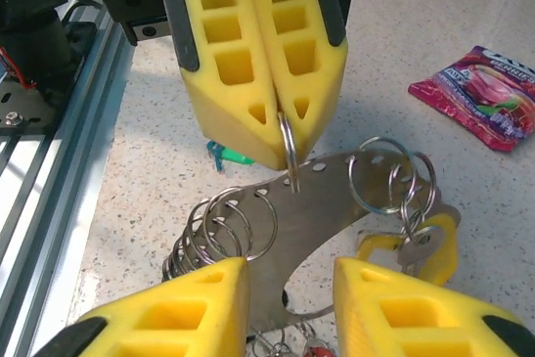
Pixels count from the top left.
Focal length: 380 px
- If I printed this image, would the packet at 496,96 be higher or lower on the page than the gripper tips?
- Higher
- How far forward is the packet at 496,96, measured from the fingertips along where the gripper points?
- 32.2 cm
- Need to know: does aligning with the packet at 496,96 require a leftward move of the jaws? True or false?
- False
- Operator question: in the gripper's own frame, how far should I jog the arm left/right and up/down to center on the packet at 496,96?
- Right: 22.5 cm; down: 7.3 cm
